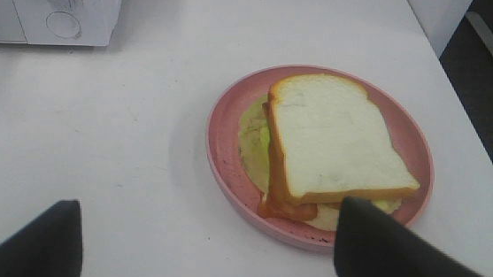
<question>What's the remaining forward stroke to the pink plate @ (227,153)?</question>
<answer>28.1 cm.</answer>
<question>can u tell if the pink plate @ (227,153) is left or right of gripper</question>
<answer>Right.</answer>
